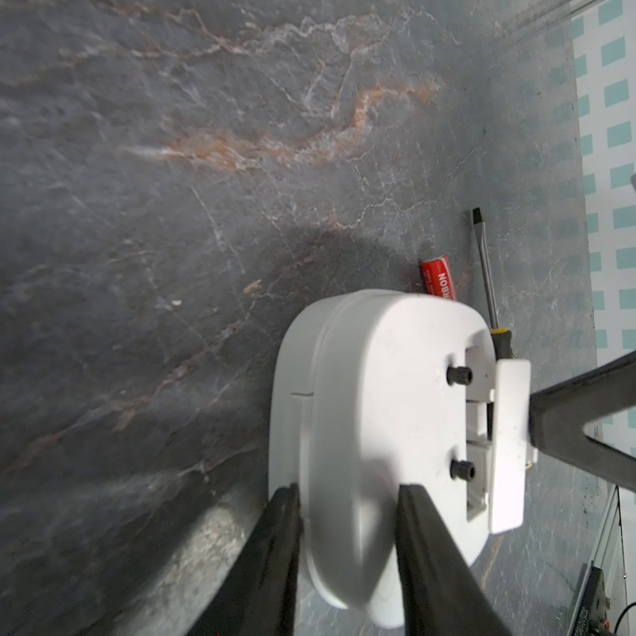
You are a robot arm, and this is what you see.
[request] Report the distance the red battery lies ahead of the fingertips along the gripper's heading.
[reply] About 106 millimetres
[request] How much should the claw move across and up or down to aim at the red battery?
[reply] Right by 47 millimetres, up by 24 millimetres
